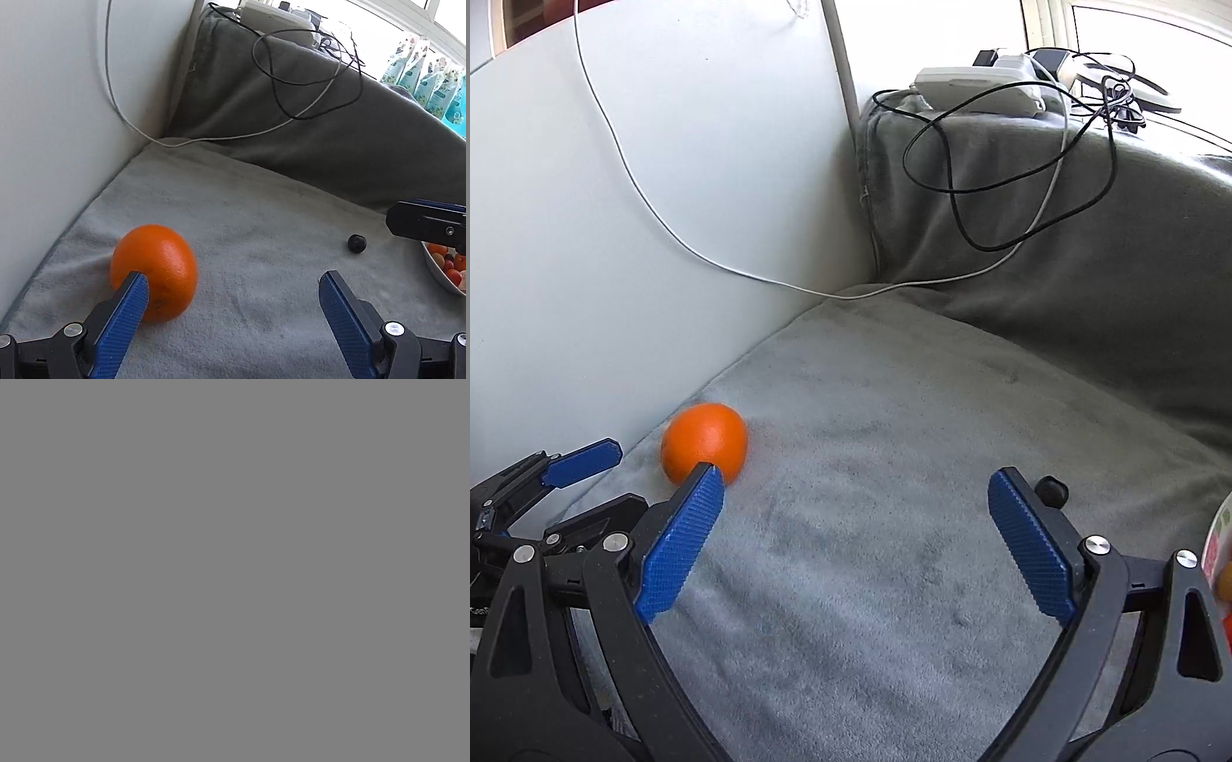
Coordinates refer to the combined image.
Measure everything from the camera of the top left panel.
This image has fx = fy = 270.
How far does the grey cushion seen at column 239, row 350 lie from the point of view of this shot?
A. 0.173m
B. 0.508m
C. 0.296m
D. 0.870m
A
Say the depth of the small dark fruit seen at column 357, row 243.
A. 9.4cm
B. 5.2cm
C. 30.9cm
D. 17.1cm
C
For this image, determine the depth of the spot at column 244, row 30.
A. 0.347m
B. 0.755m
A
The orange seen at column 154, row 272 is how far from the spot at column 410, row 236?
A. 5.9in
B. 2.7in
A
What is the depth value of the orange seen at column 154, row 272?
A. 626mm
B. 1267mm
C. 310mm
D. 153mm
D
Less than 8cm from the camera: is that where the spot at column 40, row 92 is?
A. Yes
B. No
B
